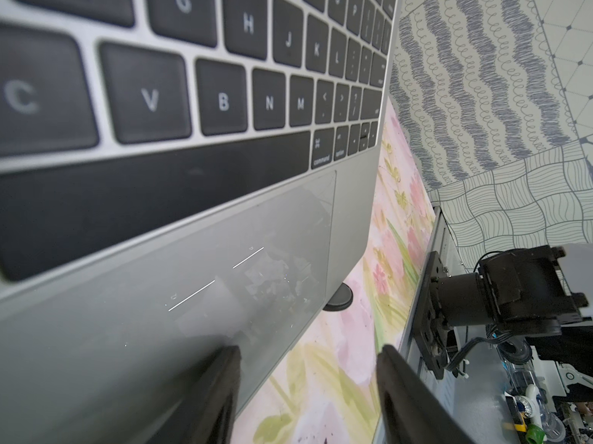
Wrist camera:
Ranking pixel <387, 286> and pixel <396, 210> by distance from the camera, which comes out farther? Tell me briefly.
Probably pixel <396, 210>.
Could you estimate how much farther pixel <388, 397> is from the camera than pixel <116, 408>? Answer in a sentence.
It's 2.1 centimeters farther away.
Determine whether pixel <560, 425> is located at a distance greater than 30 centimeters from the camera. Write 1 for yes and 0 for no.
1
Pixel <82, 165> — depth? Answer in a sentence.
I'd say 4.6 centimeters.
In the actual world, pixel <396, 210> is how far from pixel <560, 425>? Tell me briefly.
73.8 centimeters
